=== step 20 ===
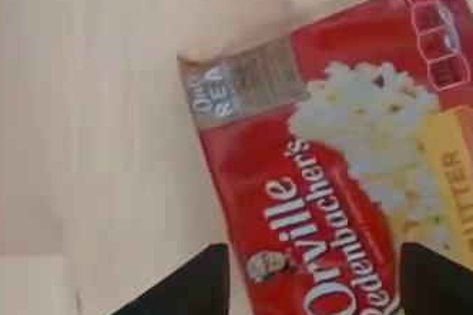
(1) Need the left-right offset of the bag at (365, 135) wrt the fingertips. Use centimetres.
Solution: 1.9 cm to the right
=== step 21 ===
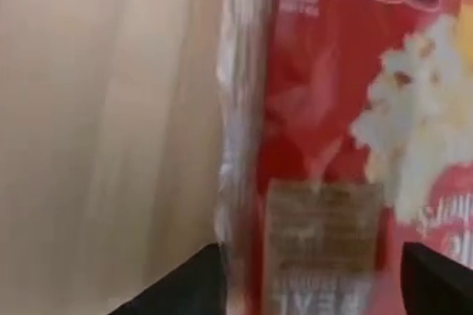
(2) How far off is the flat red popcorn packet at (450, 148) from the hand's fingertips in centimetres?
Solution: 4.7 cm
